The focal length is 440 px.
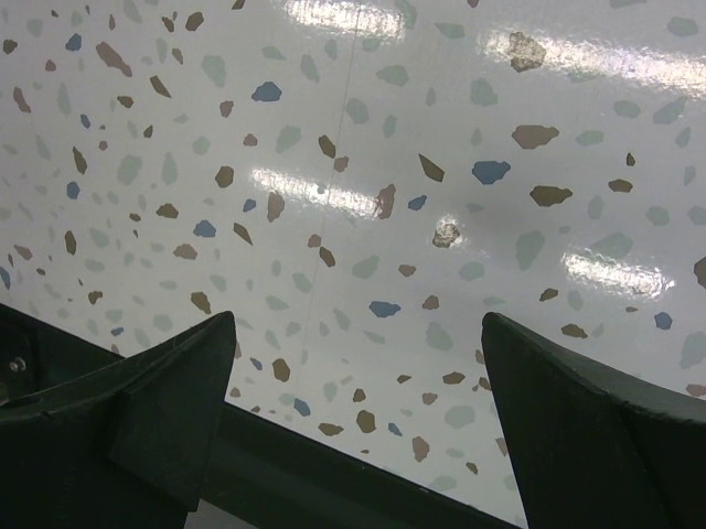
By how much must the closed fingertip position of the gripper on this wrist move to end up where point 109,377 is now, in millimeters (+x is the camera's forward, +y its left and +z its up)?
(-61, 50, -4)

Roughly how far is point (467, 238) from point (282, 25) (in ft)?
0.508

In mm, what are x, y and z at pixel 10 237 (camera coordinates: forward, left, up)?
(370, 303, 29)

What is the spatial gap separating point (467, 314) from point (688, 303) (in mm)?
109

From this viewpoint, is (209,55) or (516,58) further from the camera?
(209,55)

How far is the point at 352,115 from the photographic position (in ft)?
0.786

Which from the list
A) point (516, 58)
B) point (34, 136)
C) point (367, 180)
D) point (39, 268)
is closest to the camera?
point (516, 58)

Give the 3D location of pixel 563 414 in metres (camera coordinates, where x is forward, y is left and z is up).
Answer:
(0.090, -0.042, -0.030)

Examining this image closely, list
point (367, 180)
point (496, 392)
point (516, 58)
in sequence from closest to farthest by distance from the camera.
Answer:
point (496, 392) < point (516, 58) < point (367, 180)

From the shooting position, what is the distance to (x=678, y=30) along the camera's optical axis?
18.2 centimetres

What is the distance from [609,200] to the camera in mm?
211

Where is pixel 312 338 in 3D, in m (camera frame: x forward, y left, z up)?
(0.296, 0.033, -0.046)

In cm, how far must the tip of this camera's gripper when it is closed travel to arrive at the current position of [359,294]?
12.4

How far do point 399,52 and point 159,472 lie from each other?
0.694ft

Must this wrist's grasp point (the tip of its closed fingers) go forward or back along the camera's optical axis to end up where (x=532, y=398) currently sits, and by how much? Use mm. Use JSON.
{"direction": "back", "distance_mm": 44}

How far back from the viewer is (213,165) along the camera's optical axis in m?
0.279

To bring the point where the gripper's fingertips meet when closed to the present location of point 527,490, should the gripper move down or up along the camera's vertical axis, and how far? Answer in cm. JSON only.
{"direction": "down", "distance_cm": 3.8}

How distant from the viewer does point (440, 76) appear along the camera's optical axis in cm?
21.9

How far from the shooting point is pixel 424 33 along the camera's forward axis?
215 mm

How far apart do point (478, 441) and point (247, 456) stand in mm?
186

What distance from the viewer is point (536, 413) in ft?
0.339

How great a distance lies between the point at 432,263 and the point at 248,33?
16.8 cm

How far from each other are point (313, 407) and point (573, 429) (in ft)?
0.825

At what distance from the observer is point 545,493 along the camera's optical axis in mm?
98

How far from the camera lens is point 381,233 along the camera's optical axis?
0.256 m

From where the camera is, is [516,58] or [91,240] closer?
[516,58]

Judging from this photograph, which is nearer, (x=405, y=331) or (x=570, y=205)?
(x=570, y=205)
